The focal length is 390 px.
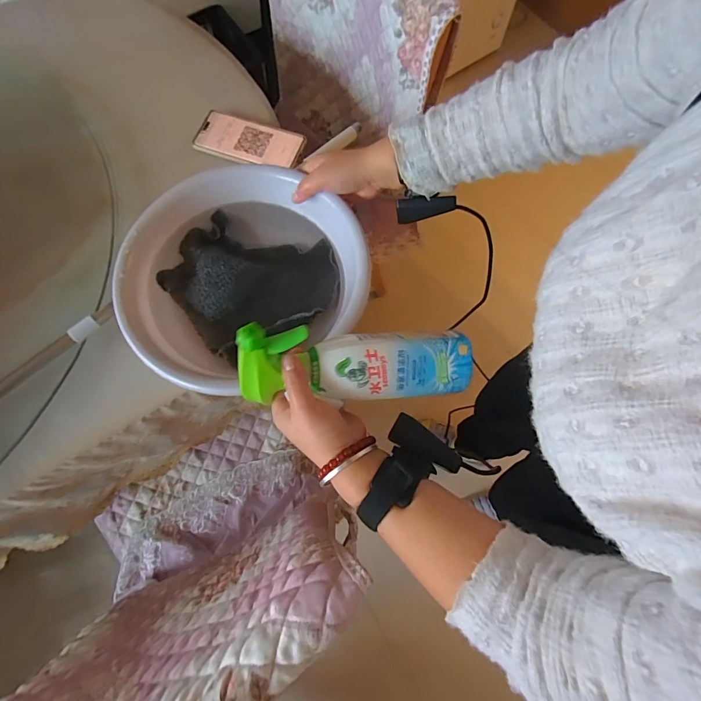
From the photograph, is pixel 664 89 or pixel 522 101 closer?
pixel 664 89

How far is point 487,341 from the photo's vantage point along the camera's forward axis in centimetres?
139.9

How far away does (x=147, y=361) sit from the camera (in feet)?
1.342

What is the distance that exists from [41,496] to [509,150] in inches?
27.49

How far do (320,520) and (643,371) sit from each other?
46.0 centimetres

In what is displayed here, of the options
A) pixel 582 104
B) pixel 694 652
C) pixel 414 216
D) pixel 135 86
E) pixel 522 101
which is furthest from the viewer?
pixel 135 86

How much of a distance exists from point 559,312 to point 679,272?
65 millimetres

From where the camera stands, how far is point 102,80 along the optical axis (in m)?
0.655

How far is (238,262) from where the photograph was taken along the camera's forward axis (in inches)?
19.25

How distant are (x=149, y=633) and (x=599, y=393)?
59.2 centimetres

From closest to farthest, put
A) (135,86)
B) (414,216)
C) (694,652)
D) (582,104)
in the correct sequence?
(694,652)
(582,104)
(414,216)
(135,86)

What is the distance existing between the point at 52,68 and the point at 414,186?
66.1 cm

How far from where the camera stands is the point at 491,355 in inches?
55.04

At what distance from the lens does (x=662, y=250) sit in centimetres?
20.0

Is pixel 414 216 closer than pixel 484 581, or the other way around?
pixel 484 581

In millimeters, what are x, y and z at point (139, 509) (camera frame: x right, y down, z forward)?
(-413, 312, 767)

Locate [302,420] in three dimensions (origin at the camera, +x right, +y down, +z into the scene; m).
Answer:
(-0.043, 0.062, 0.345)

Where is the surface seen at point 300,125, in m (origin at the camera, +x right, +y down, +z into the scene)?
(-0.123, -0.559, 0.971)

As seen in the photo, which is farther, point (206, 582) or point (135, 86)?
point (135, 86)

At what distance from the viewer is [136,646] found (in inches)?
18.79

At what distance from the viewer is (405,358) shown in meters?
0.372

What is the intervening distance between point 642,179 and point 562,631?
26.1 cm

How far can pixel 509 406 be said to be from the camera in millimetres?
813
